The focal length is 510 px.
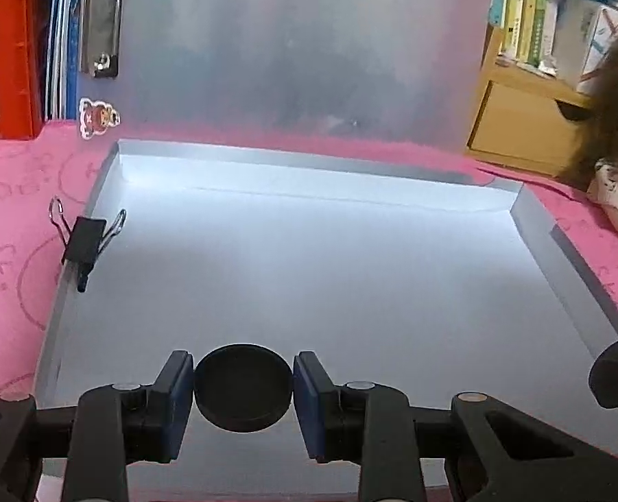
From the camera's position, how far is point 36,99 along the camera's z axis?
1.138 ft

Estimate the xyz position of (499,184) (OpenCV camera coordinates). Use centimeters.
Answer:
(14.8, -5.0, 37.3)

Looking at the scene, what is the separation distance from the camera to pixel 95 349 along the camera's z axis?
21.0 centimetres

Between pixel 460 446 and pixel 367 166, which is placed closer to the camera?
pixel 460 446

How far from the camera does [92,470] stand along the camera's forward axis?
2.62 inches

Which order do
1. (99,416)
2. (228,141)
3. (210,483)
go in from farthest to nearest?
(228,141), (210,483), (99,416)

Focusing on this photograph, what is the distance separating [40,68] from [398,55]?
0.937ft

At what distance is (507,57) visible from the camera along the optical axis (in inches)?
18.79

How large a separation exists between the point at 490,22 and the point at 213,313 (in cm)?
38.3

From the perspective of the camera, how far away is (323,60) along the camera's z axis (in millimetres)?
382

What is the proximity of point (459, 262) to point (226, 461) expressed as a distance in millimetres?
202

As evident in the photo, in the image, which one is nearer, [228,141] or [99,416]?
[99,416]

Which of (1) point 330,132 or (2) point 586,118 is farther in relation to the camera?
(2) point 586,118

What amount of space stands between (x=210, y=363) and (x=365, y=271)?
15.0cm

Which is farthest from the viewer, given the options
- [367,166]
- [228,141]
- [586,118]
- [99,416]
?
[586,118]

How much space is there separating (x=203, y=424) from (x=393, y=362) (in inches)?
3.93

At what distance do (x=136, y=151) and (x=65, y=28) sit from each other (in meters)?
0.13

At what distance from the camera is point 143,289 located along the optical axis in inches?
9.68

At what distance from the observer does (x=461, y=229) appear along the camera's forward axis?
35.2 centimetres

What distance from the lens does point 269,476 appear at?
0.618 feet

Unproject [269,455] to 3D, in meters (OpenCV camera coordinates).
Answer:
(-0.014, 0.083, 0.196)

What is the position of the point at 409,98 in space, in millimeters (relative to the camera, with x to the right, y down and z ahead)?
(86, -127, 413)

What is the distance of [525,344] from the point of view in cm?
28.0
